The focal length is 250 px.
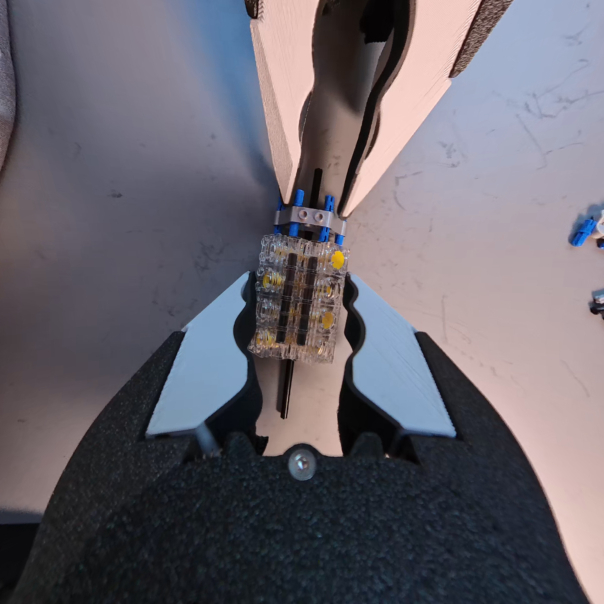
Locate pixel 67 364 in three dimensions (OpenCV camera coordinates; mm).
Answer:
(-149, 40, 161)

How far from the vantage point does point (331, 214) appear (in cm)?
13.1

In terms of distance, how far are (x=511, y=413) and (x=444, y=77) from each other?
0.617ft

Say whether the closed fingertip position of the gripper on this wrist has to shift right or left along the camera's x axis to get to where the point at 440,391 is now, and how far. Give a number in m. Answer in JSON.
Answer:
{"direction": "right", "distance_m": 0.039}

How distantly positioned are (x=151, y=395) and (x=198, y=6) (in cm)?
21.3

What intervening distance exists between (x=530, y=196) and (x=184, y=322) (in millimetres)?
227

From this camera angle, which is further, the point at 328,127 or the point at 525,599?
the point at 328,127

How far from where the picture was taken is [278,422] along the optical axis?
16.4 cm

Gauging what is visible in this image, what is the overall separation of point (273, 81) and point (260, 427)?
0.178 meters

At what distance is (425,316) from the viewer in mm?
159

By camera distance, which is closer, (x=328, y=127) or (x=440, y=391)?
(x=440, y=391)

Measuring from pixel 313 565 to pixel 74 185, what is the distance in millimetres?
212

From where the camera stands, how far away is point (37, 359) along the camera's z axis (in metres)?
0.161

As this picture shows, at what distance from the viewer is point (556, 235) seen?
6.12 inches

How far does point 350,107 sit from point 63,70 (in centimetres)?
17.1

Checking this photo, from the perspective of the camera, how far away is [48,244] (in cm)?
15.6

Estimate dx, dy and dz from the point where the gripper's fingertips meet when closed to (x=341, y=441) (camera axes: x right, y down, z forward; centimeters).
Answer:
(2.6, 10.5, 1.1)

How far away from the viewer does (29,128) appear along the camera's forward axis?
0.151m

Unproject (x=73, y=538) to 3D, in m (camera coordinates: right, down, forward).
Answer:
(-0.041, 0.042, 0.045)

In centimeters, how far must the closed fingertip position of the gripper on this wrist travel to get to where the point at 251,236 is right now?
4.1

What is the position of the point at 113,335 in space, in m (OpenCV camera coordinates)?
(-0.119, 0.021, 0.160)

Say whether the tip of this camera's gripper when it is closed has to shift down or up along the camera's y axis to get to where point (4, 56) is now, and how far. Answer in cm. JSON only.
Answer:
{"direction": "up", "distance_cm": 12.1}

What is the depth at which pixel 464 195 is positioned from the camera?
0.154 meters

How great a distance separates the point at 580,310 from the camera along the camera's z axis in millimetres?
158

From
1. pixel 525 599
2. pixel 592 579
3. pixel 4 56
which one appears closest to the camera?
pixel 525 599

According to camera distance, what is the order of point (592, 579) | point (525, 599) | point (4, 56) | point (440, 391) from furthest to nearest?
point (592, 579) > point (4, 56) > point (440, 391) > point (525, 599)

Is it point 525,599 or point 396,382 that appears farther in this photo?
point 396,382
